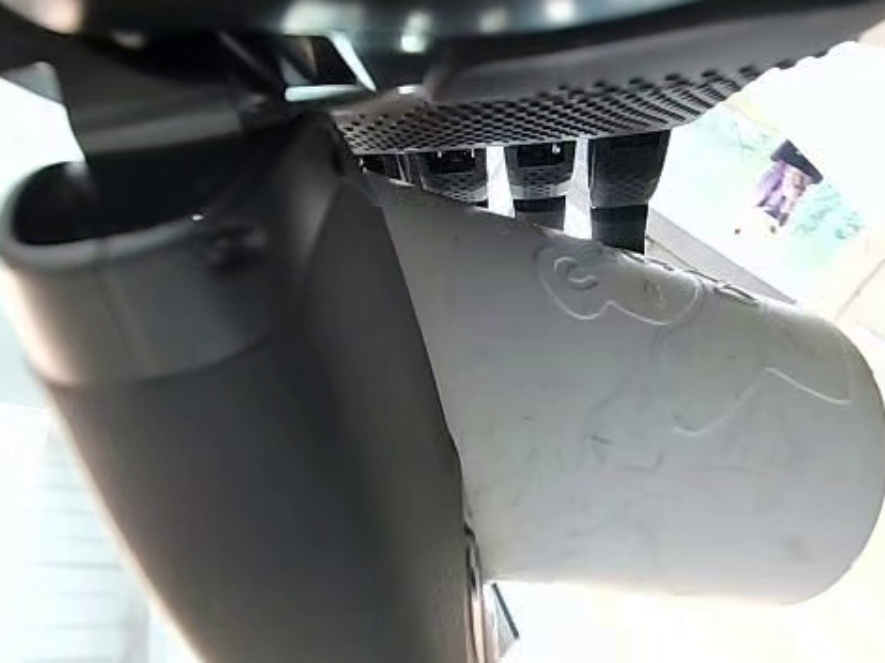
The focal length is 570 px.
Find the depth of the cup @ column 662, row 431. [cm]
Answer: 7.7 centimeters
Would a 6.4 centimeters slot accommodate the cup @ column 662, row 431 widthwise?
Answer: Yes
